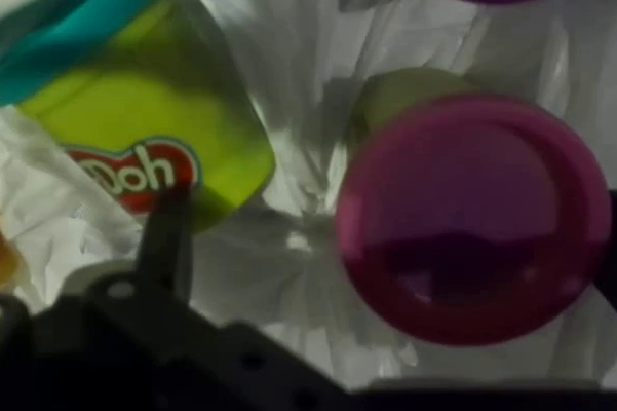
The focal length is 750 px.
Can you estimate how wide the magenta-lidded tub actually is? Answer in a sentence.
The breadth of the magenta-lidded tub is about 5.2 cm.
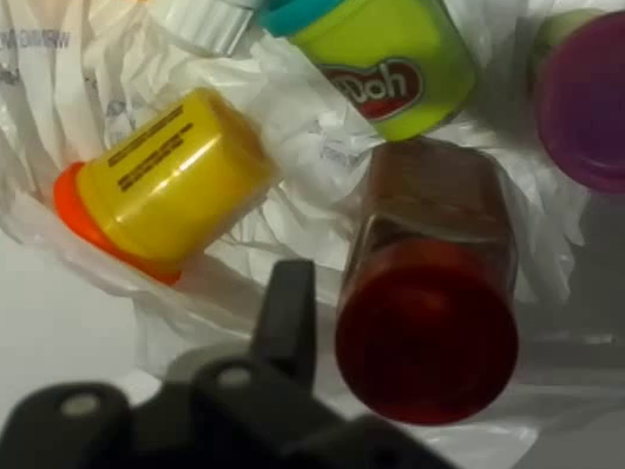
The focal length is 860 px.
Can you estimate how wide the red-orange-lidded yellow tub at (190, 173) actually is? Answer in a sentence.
The breadth of the red-orange-lidded yellow tub at (190, 173) is about 4.3 cm.
